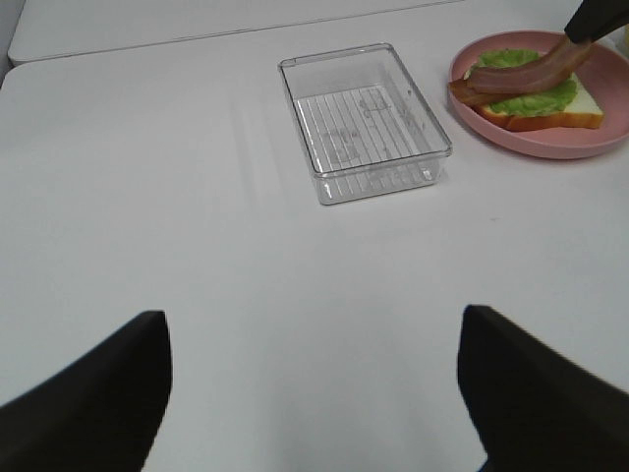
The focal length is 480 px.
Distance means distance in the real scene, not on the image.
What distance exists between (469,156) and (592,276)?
0.166 meters

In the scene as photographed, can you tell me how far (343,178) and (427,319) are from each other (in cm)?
14.6

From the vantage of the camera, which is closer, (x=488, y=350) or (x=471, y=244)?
(x=488, y=350)

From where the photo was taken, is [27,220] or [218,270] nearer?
[218,270]

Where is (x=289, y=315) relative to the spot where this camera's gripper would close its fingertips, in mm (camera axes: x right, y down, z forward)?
(-19, 51, 275)

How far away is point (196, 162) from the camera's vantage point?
1.692 ft

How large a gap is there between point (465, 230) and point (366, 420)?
0.197 m

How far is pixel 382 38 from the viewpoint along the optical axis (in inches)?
26.05

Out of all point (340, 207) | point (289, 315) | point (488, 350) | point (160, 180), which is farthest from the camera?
point (160, 180)

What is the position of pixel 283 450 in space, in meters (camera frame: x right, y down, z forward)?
(-0.020, 0.159, 0.330)

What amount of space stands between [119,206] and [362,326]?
264mm

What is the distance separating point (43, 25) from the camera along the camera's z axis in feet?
2.324

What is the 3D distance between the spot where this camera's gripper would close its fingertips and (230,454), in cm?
25.2

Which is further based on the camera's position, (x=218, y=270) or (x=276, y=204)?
(x=276, y=204)

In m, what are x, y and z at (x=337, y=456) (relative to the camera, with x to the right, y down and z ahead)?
(0.017, 0.162, 0.326)

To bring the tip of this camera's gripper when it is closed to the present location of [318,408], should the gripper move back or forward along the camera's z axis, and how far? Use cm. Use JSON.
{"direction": "forward", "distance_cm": 22.7}

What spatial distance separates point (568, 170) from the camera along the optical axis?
0.492 m

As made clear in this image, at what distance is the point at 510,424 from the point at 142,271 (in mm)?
381

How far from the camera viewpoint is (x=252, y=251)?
43.9cm

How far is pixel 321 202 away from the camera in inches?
18.63

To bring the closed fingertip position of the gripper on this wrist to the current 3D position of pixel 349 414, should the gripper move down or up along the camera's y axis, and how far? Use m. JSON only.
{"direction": "down", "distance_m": 0.109}

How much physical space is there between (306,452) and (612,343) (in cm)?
24.5

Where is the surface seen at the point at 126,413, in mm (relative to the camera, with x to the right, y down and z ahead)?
(-36, 39, 95)

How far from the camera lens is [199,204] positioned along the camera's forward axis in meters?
0.478

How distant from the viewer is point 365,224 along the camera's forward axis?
0.455 metres

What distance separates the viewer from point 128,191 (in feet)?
1.611

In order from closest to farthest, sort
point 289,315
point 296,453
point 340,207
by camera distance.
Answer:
1. point 296,453
2. point 289,315
3. point 340,207
